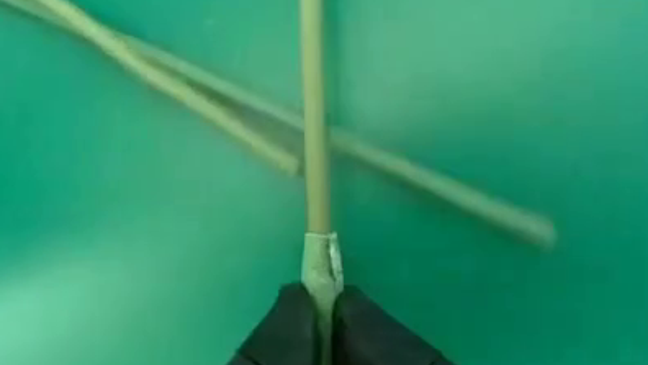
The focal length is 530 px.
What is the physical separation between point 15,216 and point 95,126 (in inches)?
1.45

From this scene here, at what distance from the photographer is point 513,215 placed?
0.113 meters

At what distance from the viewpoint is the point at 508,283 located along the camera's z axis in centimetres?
11.4

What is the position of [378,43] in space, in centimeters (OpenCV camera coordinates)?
(1.1, -3.0, 11.9)

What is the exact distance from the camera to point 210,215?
127 mm

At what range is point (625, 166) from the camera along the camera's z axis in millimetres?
109

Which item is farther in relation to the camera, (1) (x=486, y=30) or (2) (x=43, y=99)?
(2) (x=43, y=99)

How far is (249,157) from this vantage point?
12.4 centimetres

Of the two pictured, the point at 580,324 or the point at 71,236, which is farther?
the point at 71,236

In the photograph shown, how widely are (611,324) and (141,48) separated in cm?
11.9

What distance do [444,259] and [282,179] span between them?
4.0 cm

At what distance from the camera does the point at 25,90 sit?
0.136m

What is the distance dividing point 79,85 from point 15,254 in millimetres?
52

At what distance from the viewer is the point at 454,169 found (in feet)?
0.382

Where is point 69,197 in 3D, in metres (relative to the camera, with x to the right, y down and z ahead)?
(-0.068, 0.004, 0.135)

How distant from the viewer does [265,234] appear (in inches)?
4.88
